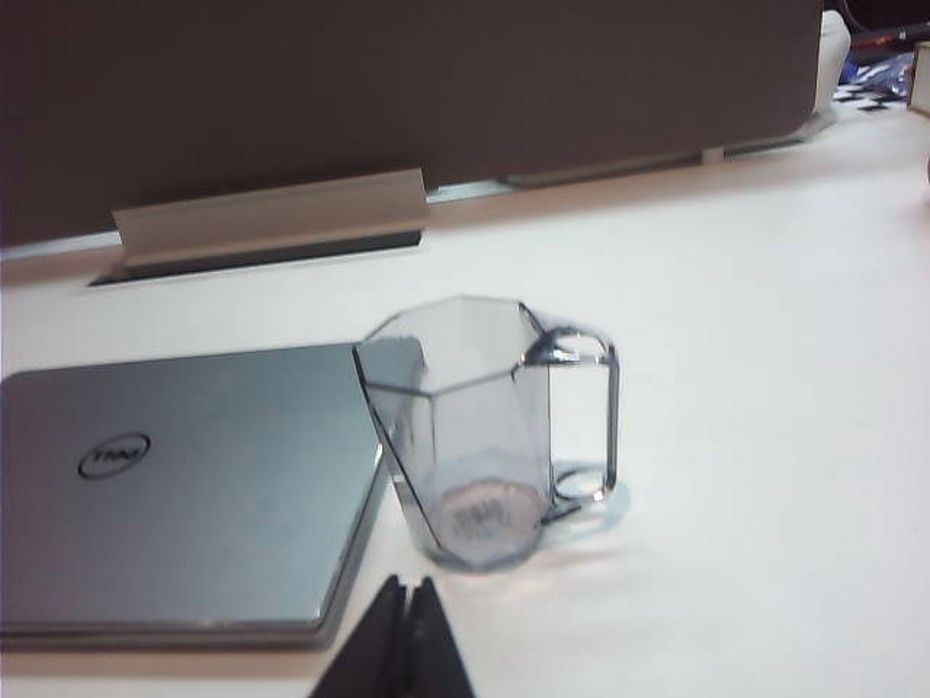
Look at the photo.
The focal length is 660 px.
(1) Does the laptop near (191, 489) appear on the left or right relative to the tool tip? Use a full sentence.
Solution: To line up with the laptop near (191, 489), the gripper must shift left.
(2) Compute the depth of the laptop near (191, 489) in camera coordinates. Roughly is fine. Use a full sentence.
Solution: Relative to the camera, the laptop near (191, 489) sits at a depth of 35 cm.
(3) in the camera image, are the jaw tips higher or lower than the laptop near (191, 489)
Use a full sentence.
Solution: The jaw tips are lower in the camera image.
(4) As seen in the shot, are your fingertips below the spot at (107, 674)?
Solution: No.
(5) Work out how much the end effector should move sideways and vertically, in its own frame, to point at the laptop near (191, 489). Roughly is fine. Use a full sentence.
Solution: In gripper coordinates, pointing the fingers straight at the laptop near (191, 489) calls for a shift of 14 cm left and 16 cm down.
